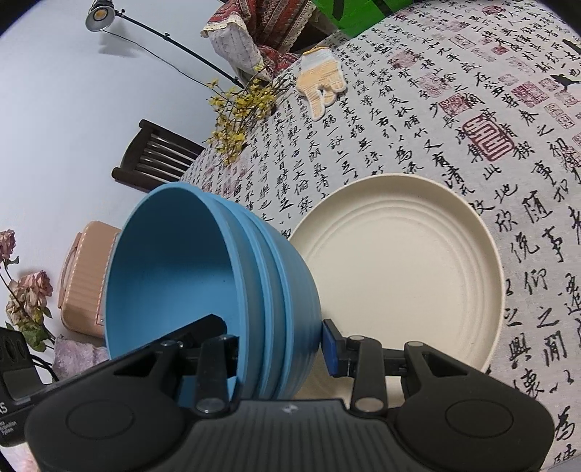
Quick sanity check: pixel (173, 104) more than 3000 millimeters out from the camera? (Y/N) N.
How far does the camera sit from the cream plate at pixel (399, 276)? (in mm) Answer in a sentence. The depth is 232 millimeters.
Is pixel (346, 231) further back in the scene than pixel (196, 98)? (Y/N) N.
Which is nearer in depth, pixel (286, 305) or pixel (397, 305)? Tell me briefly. Pixel (286, 305), I think.
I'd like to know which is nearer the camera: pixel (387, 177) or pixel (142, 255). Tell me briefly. Pixel (142, 255), I think.
